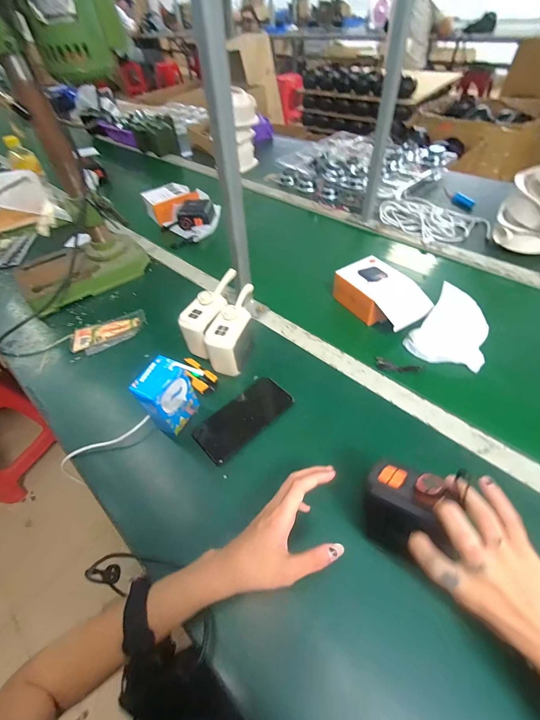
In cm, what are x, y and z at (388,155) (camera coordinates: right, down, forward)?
(36.9, -63.6, 97.5)

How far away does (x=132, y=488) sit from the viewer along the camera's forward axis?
43.3 centimetres

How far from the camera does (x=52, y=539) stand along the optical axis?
1219 millimetres

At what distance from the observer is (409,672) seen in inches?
12.92

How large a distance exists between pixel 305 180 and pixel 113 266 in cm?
66.2

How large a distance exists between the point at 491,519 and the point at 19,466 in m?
1.610

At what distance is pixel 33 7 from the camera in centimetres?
47.3

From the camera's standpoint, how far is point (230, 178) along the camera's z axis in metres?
0.468

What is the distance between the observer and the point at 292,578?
0.279m

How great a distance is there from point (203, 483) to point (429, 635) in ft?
1.059

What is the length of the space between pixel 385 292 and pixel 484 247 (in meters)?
0.400

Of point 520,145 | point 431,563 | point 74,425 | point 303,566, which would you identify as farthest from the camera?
point 520,145

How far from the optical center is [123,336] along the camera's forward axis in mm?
622

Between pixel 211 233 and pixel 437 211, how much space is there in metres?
0.615

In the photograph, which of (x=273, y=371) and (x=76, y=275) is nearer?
(x=273, y=371)

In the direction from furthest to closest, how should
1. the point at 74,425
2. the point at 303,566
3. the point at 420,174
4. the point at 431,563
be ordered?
the point at 420,174
the point at 74,425
the point at 303,566
the point at 431,563

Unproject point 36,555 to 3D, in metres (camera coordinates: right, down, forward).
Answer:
(-0.930, 0.780, 1.181)

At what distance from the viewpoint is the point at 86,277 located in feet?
2.361

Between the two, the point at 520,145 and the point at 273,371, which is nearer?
the point at 273,371

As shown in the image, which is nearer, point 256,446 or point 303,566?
point 303,566

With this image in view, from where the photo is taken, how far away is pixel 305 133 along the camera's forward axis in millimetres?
2177

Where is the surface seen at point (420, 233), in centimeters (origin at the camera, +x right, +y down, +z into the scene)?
(38.2, -31.8, 78.4)

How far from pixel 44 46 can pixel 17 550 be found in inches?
61.26
